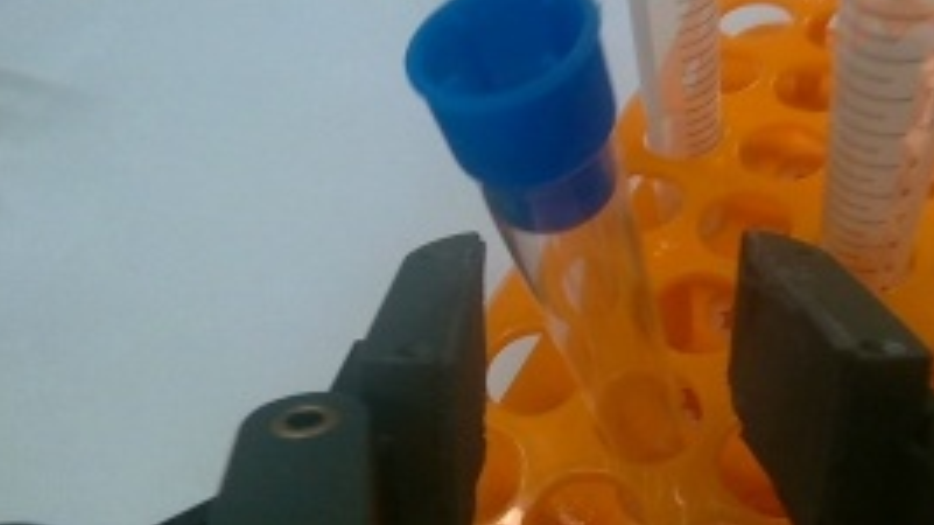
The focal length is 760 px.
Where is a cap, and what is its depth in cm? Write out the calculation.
Pixel: (508, 68)
Opposite edges: (453, 146), (602, 61)
Span in the image = sqrt((602 - 453)**2 + (146 - 61)**2) = 172 px
Real span ~ 1.4 cm
Depth = focal length * real span / span in the image = 760 * 1.4 / 172 = 6.2 cm
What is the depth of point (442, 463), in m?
0.08
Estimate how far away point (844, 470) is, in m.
0.08
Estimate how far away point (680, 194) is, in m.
0.16
